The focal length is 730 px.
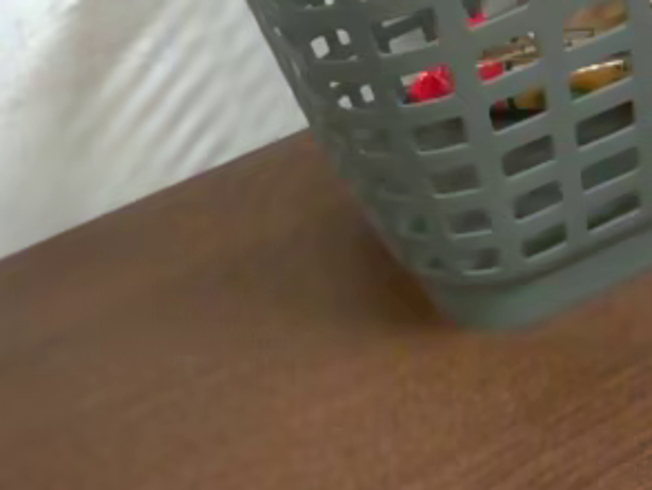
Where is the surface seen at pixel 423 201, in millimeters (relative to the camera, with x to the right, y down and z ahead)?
(39, -18, 292)

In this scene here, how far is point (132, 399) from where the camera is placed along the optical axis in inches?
16.08

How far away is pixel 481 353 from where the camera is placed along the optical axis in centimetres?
34.9

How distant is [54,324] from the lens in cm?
50.3

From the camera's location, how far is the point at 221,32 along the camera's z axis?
0.568 metres

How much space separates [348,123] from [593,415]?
0.506 ft

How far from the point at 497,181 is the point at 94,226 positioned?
0.421 m

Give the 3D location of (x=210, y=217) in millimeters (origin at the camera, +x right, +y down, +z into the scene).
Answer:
(-89, -22, 556)

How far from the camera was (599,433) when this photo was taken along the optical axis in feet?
0.959

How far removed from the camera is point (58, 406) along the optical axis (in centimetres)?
42.6

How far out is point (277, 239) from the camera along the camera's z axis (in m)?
0.495

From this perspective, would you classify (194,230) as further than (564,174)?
Yes

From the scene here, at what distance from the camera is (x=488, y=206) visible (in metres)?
0.291

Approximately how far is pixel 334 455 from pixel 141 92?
1.191 ft

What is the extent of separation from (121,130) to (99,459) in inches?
11.74

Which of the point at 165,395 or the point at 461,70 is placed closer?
the point at 461,70

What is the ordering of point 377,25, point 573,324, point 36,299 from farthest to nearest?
1. point 36,299
2. point 573,324
3. point 377,25

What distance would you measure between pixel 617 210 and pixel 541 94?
0.267 ft

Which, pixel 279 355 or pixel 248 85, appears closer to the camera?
pixel 279 355

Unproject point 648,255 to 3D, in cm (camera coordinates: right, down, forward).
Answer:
(15.3, 0.4, 34.6)

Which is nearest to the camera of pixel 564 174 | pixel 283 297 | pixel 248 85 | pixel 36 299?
pixel 564 174

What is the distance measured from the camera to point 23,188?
0.593 m
